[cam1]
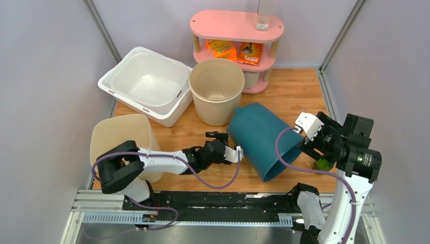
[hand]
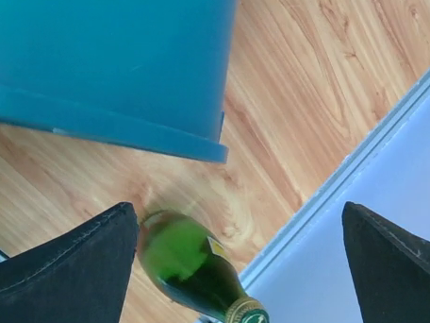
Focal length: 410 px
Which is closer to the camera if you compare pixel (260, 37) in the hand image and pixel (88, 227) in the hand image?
Pixel (88, 227) in the hand image.
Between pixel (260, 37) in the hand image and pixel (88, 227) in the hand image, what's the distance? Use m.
0.367 metres.
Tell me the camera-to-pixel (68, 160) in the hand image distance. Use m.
0.378 metres.
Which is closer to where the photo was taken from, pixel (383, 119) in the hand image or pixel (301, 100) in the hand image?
Pixel (301, 100) in the hand image.
